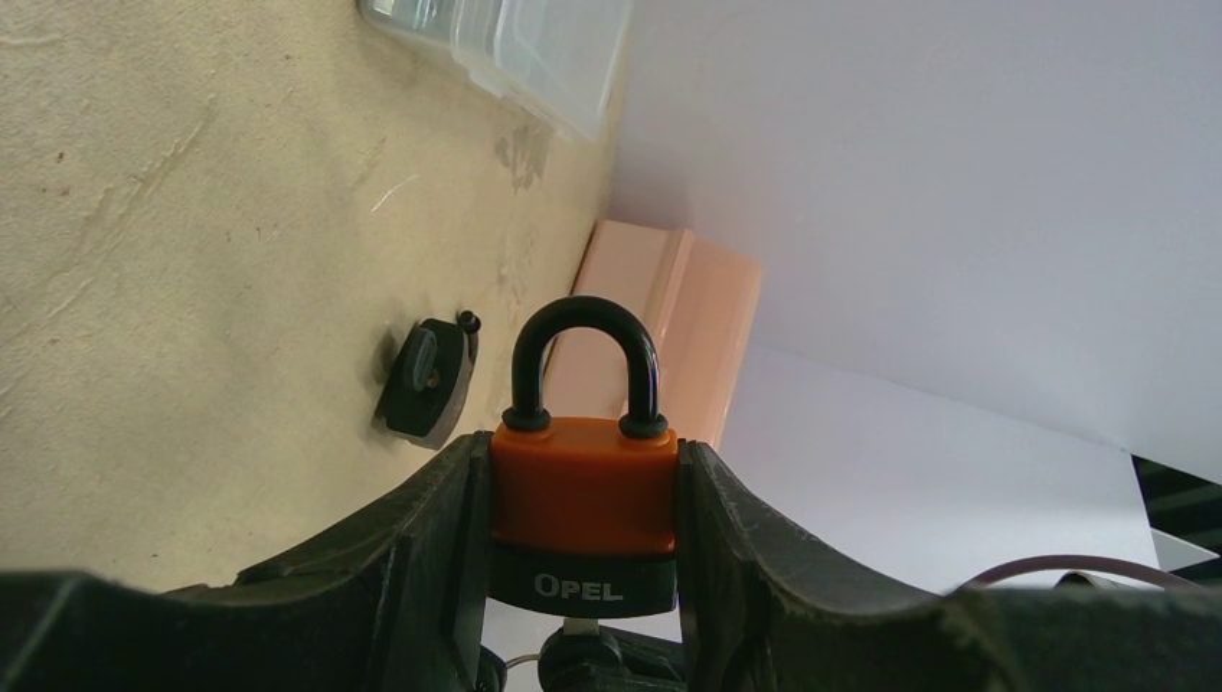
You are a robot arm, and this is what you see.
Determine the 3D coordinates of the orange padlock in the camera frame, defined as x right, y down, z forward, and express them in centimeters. -0.8, 2.4, 12.6
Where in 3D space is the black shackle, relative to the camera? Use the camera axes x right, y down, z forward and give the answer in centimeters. -0.9, -0.8, 12.9
